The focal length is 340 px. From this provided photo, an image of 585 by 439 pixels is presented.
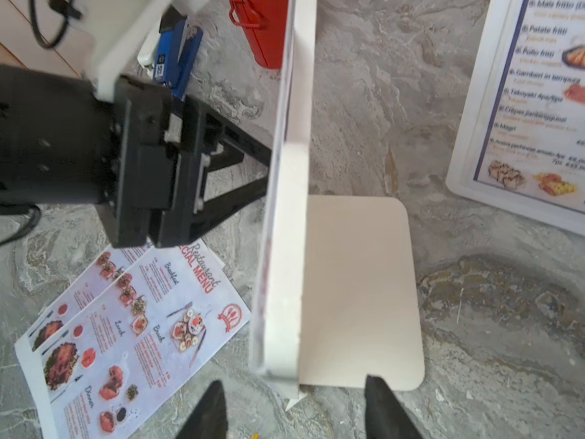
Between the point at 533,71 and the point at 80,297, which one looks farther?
the point at 80,297

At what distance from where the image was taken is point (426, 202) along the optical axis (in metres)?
0.306

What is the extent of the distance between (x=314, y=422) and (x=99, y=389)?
0.207 metres

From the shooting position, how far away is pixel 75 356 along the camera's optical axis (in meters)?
0.347

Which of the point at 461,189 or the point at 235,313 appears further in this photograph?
the point at 235,313

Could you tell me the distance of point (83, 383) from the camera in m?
0.332

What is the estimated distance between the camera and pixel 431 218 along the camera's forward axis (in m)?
0.298

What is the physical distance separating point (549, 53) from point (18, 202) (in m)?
0.292

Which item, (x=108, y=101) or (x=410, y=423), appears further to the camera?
(x=108, y=101)

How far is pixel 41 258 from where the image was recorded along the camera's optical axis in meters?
0.430

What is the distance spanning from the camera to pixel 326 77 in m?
0.418

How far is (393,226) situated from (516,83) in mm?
137

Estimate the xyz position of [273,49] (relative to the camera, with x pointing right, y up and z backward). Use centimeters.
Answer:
(-2.5, 20.5, -43.0)

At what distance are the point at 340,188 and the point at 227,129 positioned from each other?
19.1cm

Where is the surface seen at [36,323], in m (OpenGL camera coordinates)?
(-0.283, -0.106, -0.385)

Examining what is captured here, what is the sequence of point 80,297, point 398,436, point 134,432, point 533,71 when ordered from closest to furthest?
1. point 398,436
2. point 533,71
3. point 134,432
4. point 80,297

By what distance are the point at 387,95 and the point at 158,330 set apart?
1.091 feet

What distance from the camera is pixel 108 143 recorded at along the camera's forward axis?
0.147m

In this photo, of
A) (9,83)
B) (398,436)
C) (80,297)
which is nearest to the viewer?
(398,436)

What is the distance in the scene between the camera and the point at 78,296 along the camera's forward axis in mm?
383

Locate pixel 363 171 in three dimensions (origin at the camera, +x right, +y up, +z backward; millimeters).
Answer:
(72, 47, -341)

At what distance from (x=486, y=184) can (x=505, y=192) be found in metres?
0.015

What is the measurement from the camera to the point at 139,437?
0.965 feet
